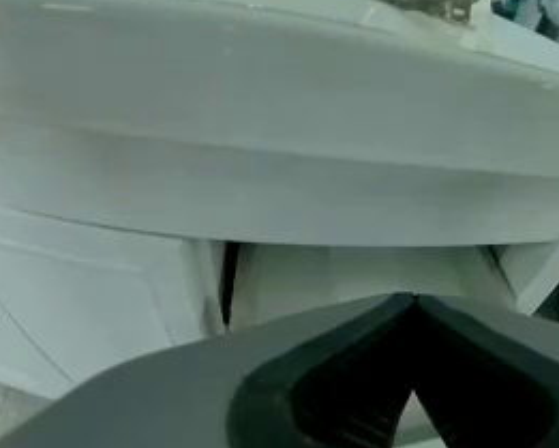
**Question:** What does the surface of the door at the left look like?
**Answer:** It is plain white with a panel outline on it.

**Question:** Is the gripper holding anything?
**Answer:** No, it does not appear to be holding anything.

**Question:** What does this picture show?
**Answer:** A close view of a white cabinet with a curved front edge and an open space beneath it, with a dark gripper in the foreground.

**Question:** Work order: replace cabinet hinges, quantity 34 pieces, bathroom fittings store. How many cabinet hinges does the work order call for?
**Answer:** 34 pieces

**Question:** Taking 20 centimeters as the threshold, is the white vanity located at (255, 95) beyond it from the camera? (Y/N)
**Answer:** N.

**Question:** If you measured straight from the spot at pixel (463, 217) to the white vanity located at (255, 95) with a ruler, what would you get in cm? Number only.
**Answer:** 16

